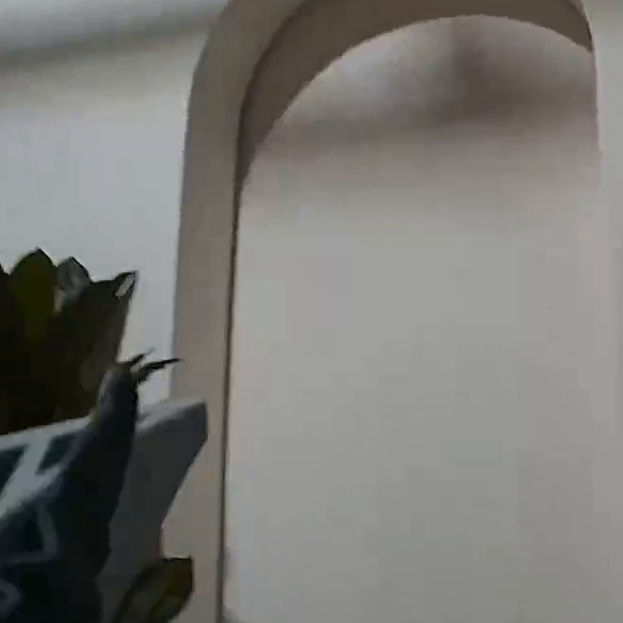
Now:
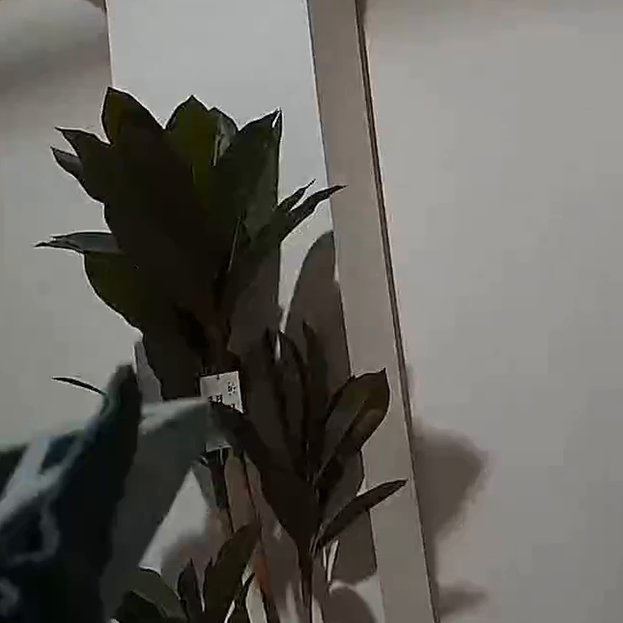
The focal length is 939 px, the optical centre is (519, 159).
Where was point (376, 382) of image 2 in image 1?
[183, 568]
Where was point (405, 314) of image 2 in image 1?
[232, 499]
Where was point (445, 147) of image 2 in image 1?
[301, 328]
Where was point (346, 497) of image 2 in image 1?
out of view
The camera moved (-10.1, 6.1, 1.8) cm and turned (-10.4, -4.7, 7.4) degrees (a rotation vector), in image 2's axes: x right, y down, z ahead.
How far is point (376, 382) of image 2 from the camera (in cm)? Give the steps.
Same point in image 1: (183, 568)
Lens distortion: too large to triangulate
Estimated depth ≈ 156.7 cm
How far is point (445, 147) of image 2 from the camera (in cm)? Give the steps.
Same point in image 1: (301, 328)
Lens distortion: small
With the camera's turn undone = (301, 328) rotated by (10.4, 4.7, -7.4) degrees = (396, 176)
Disparity in x = 396 − 445 = -49 px
Pixels from centre = 396 − 519 = -123 px
Depth = (focal length × move right − pixels from centre × move ahead) ÷ disparity = (939 × (-10.1) − (-123) × 1.8) ÷ (-49) = (-9483.9 − (-221.4)) ÷ (-49) = -9262.5 ÷ (-49) = 189.0 cm
